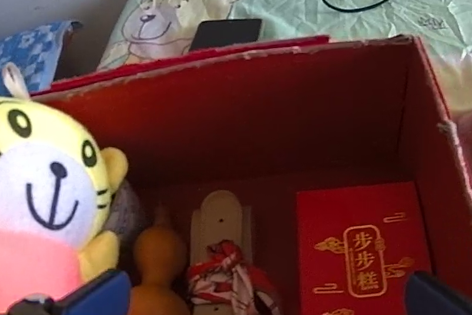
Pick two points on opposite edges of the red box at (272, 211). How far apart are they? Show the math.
Actual size ≈ 16.7 cm
Edge pixels: (250, 51), (287, 313)
Apparent size = √((287 − 250)² + (313 − 51)²) = 265 px
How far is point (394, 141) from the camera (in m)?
0.313
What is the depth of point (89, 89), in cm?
25.9
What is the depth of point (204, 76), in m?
0.262
